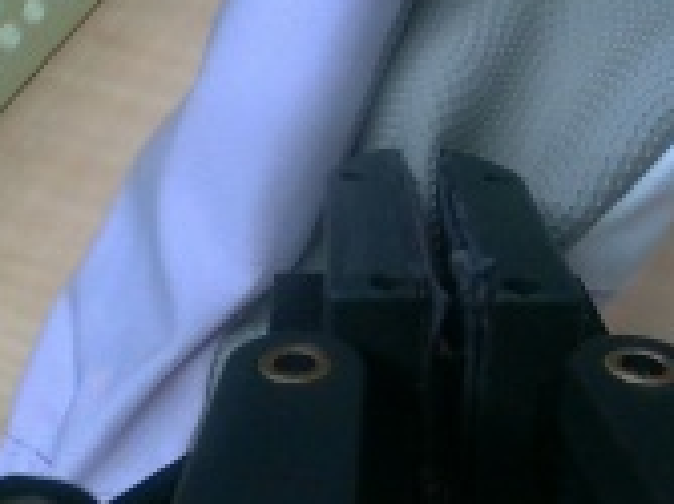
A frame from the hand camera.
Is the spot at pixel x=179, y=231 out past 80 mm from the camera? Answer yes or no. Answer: yes
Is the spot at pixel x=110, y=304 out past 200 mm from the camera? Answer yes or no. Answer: no
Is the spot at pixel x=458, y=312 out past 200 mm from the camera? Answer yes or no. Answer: no
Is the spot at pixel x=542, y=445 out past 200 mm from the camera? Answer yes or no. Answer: no
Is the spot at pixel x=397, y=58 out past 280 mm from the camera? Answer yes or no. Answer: no
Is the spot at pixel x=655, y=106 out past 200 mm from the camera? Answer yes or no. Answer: no
